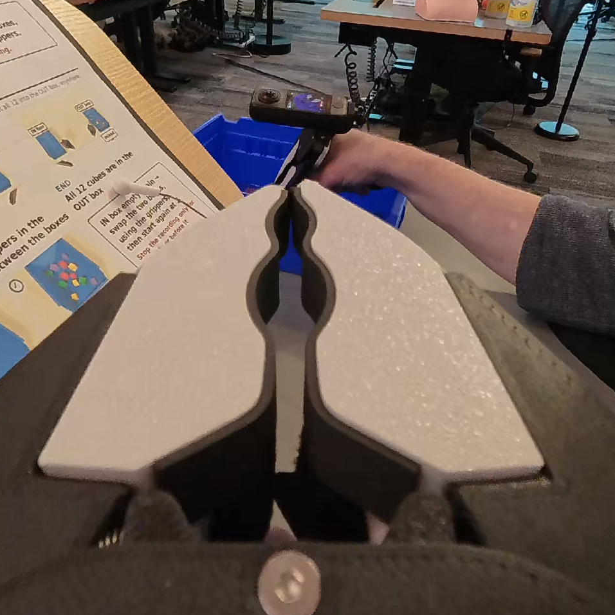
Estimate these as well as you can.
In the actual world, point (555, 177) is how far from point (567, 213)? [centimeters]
227.0
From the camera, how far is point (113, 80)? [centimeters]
33.2
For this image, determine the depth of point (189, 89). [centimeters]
319.5
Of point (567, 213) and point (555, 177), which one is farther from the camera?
point (555, 177)
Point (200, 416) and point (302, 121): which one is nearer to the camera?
point (200, 416)
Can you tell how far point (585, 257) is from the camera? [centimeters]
53.6
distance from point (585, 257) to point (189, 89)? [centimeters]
318.3
